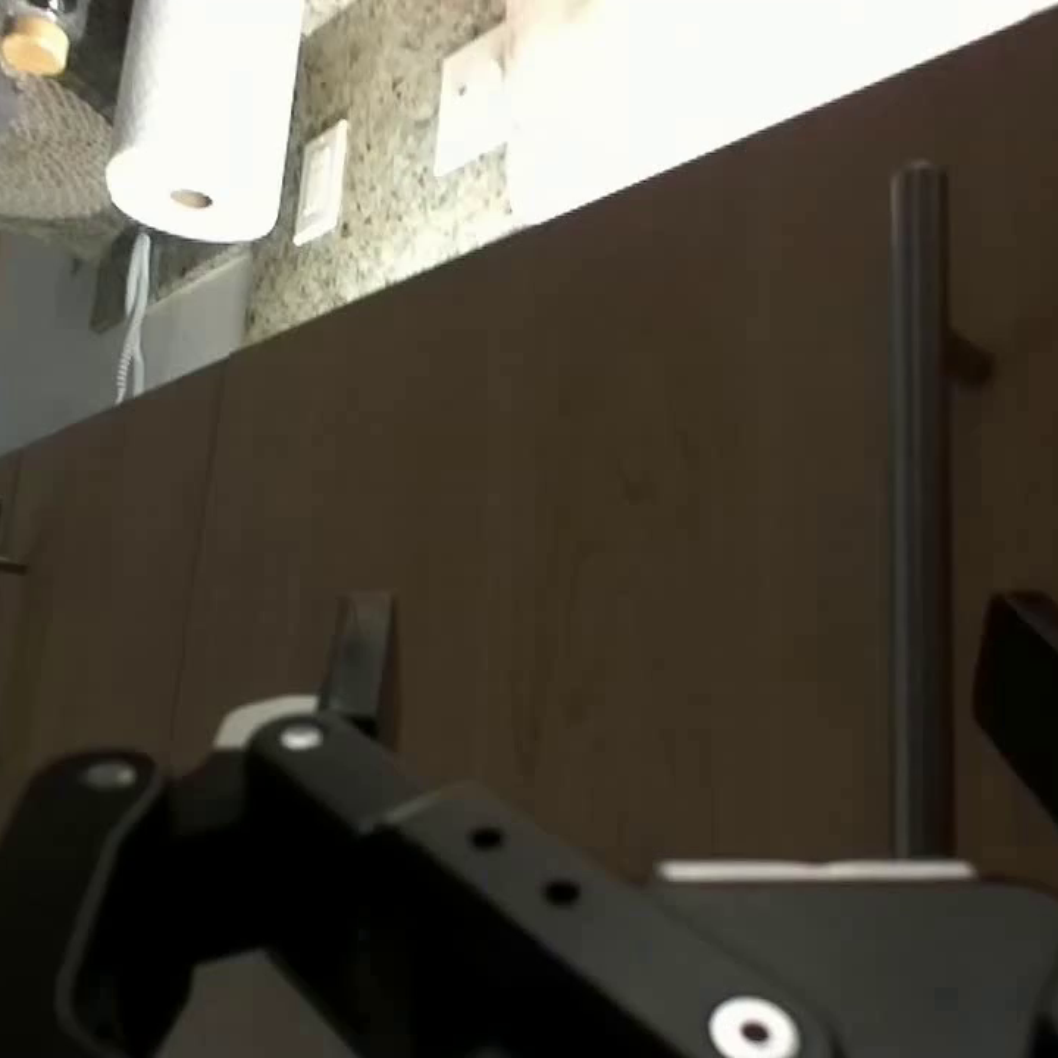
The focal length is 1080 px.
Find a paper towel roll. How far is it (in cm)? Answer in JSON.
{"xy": [210, 68], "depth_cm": 96.6}
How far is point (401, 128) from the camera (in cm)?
101.6
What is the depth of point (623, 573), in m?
0.314
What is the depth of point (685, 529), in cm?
30.1
